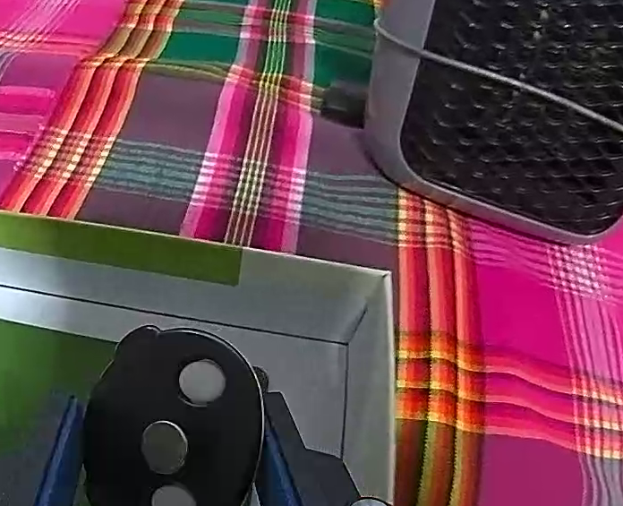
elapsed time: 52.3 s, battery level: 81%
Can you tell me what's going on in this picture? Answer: A black rounded piece with grey circles is held over an open white and green box on a colourful plaid cloth, with a grey mesh-fronted device nearby.
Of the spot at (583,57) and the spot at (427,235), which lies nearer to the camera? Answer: the spot at (583,57)
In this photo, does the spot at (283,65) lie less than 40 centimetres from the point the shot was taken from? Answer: yes
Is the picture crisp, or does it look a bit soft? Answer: A bit soft and grainy
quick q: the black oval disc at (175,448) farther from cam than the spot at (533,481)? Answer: no
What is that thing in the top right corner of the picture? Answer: A grey device with a black mesh front
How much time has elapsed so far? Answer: 52.3 s
